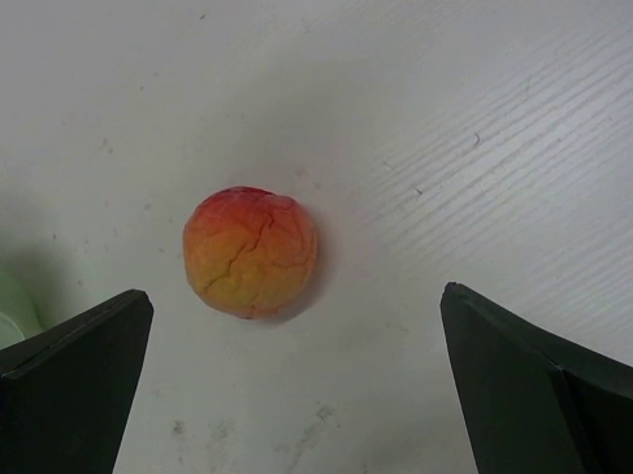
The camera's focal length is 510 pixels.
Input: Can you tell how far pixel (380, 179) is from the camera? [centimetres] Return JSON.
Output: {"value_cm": 26.5}
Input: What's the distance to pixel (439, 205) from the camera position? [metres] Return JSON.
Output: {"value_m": 0.253}
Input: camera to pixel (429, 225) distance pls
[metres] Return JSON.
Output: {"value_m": 0.254}
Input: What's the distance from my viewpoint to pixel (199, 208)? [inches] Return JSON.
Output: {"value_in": 9.6}
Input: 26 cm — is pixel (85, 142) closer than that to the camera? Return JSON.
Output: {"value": false}
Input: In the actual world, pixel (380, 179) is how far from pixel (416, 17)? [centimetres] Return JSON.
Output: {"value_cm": 8.5}
